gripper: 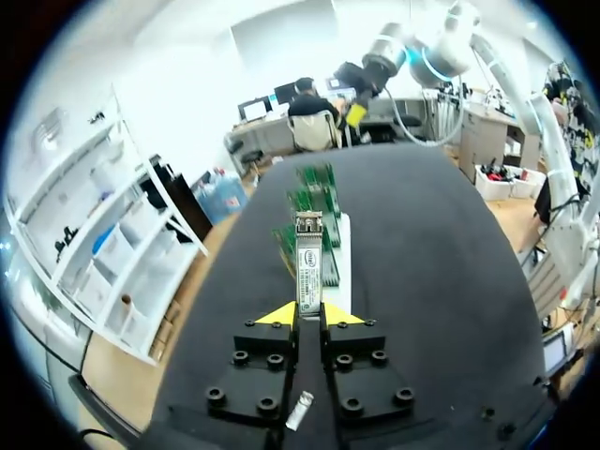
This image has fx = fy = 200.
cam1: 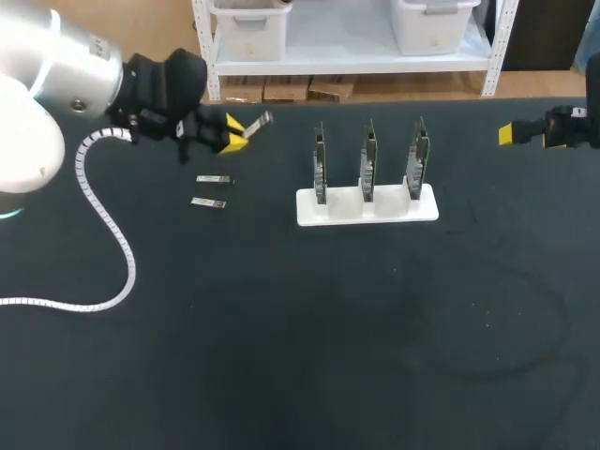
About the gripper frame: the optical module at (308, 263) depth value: 4.6 inches
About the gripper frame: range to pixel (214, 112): 87.5 inches
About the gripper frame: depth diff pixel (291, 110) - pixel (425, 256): 58.7 inches
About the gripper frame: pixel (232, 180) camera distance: 75.3 inches
